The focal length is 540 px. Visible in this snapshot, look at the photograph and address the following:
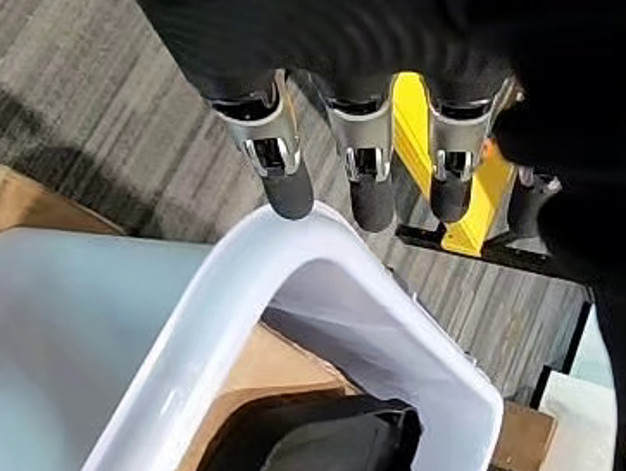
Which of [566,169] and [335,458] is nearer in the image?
[566,169]

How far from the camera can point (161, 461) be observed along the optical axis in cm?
22.0

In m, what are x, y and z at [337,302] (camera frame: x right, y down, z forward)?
(0.016, 0.044, 0.356)

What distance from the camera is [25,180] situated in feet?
1.69

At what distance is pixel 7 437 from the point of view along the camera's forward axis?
340 millimetres

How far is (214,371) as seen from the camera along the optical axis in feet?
0.77

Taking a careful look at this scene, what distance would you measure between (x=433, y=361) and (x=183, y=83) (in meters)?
0.58

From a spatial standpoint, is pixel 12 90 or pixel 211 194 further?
pixel 211 194

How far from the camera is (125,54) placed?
78.1 cm

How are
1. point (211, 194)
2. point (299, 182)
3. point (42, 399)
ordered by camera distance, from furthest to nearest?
1. point (211, 194)
2. point (42, 399)
3. point (299, 182)

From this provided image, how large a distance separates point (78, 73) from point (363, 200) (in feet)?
2.11

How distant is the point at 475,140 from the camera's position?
6.00 inches

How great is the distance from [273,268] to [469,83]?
0.494ft

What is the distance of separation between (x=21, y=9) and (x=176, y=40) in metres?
0.69

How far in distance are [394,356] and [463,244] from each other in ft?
2.31

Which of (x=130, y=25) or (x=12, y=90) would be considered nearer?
(x=12, y=90)

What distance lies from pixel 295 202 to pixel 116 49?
664 mm

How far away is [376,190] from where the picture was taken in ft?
0.60

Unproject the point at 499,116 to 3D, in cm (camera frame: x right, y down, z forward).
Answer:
(2.5, -1.6, 7.3)

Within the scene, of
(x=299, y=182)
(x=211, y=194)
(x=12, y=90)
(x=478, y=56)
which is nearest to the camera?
(x=478, y=56)

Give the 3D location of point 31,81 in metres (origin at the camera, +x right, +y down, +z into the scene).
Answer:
(-0.303, -0.161, 0.702)

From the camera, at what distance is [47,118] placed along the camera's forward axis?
0.71 metres

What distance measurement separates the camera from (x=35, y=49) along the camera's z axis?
0.71 m
